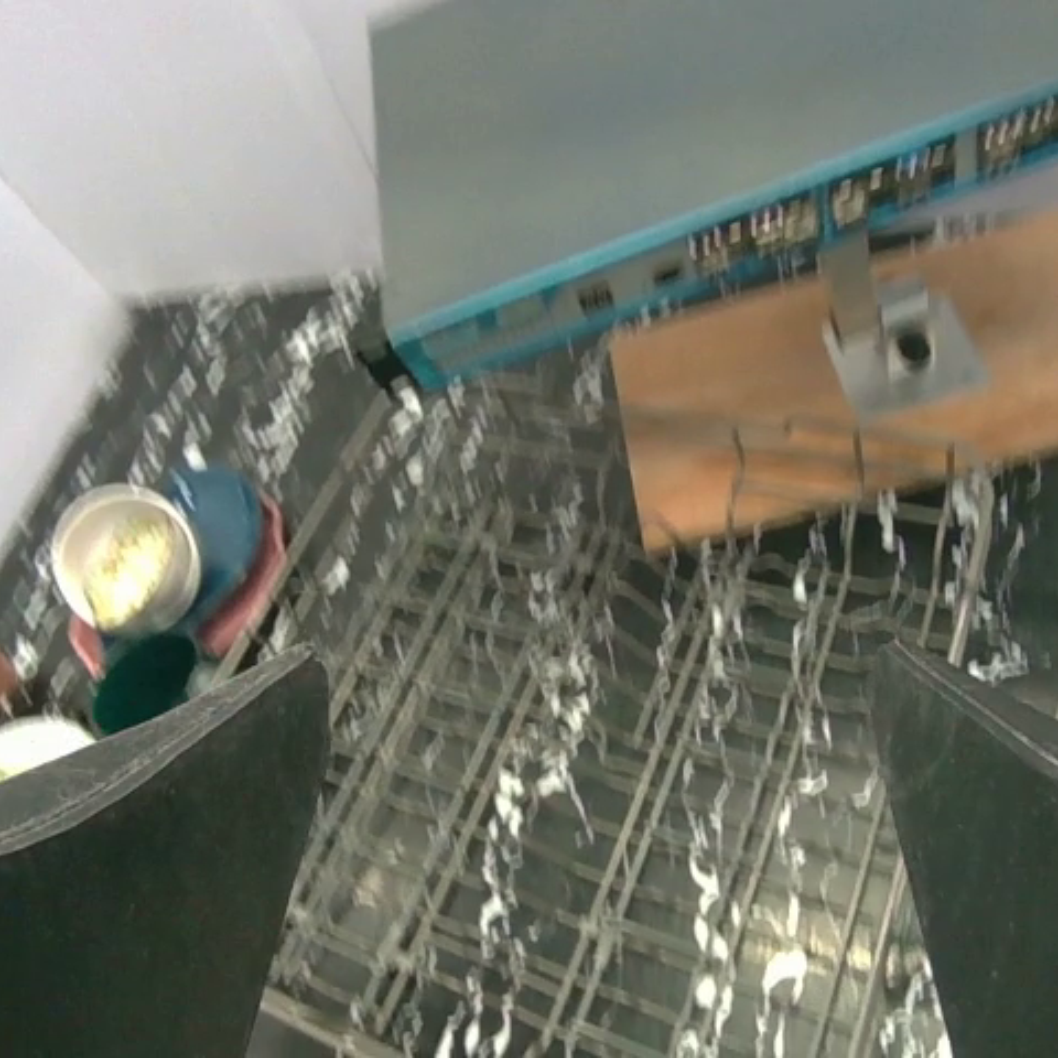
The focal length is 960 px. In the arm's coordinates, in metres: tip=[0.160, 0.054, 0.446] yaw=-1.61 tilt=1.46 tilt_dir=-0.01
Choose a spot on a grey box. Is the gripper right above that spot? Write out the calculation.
Grey box: pixel (739, 111)
Going straight down, the gripper lands at: (837, 1017)
Offset right in the image ~ 0.029 m (measured parallel to the ground, though from here the point appears left of the landing spot)
Offset up in the image ~ 0.347 m
Image right, in the arm's axes = (cos(yaw), sin(yaw)) = (cos(-1.61), sin(-1.61)) = (-0.039, -0.999)
Image up, in the arm's axes = (-sin(yaw), cos(yaw)) = (0.999, -0.039)
Move = offset right * image right + offset up * image up = 0.029 * (-0.039, -0.999) + 0.347 * (0.999, -0.039) = (0.346, -0.043) m
Target = tip + move = (0.160, 0.054) + (0.346, -0.043) = (0.506, 0.011) m
Distance to move = sqrt(0.346**2 + (-0.043)**2) = 0.349 m
Lined up (within 0.02 m)? 0.349 >= 0.02, so no
